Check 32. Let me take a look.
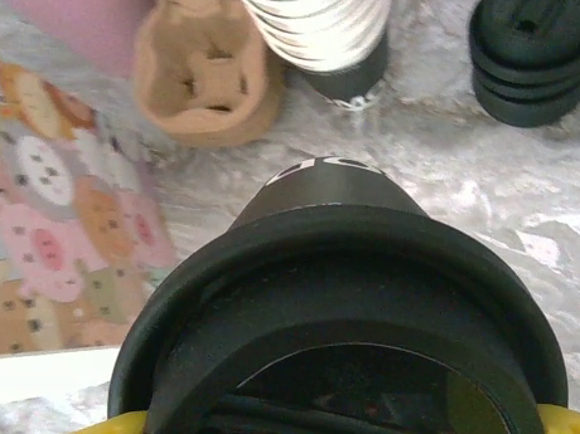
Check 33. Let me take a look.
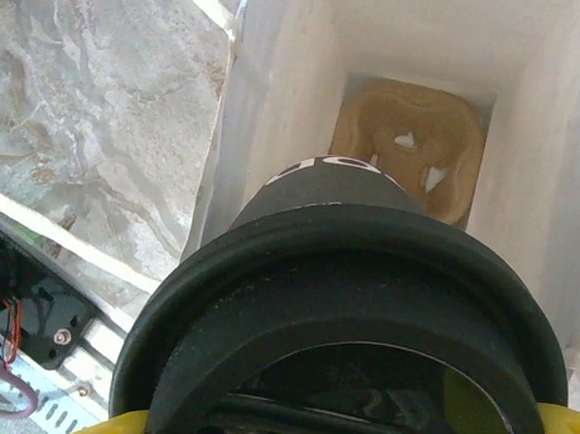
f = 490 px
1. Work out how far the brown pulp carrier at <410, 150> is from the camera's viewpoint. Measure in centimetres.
38.3
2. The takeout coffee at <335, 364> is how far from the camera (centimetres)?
7.6
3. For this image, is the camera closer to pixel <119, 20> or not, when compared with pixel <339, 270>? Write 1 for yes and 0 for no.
0
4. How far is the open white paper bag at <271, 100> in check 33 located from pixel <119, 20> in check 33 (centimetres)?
31.4
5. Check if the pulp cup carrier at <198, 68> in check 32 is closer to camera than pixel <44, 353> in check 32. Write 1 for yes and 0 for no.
0
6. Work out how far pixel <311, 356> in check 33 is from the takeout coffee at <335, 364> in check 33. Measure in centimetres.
0.4
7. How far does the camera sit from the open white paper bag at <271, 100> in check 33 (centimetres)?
19.9
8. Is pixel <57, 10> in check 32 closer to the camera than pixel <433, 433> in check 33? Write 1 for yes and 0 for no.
0
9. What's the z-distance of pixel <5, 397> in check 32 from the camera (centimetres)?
32.9
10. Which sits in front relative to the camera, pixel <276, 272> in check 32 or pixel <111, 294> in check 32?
pixel <276, 272> in check 32
